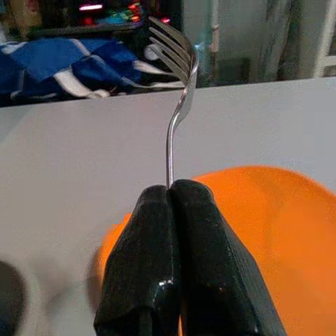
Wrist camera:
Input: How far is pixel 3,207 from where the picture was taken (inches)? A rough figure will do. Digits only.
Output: 11
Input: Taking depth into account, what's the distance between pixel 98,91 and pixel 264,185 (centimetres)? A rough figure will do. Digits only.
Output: 49
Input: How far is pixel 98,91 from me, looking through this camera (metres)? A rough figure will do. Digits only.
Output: 0.64
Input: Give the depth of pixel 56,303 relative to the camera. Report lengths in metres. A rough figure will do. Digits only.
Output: 0.18
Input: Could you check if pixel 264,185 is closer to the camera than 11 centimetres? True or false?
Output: false
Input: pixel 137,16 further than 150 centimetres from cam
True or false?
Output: false
